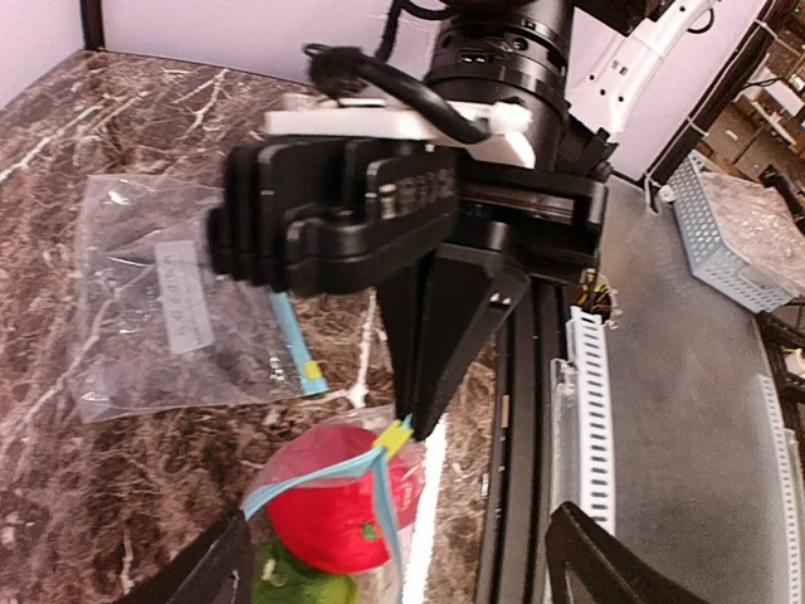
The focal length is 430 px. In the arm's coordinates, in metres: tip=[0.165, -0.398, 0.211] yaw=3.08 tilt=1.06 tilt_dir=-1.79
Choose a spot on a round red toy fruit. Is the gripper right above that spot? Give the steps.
Round red toy fruit: at (322, 521)
Spot straight below the gripper: (342, 550)
Error right in the image: about -0.010 m
Error up in the image: about 0.012 m
Image right, in the arm's axes = (cos(yaw), sin(yaw)) = (cos(3.08), sin(3.08)) = (-0.998, 0.062)
Image up, in the arm's axes = (-sin(yaw), cos(yaw)) = (-0.062, -0.998)
Move = error right * image right + error up * image up = -0.010 * (-0.998, 0.062) + 0.012 * (-0.062, -0.998) = (0.009, -0.013) m
Target = tip + move = (0.165, -0.398) + (0.009, -0.013) = (0.174, -0.411) m
Length of the move = sqrt(0.009^2 + (-0.013)^2) = 0.016 m
Lined up (within 0.02 m)? 0.016 < 0.02, so yes
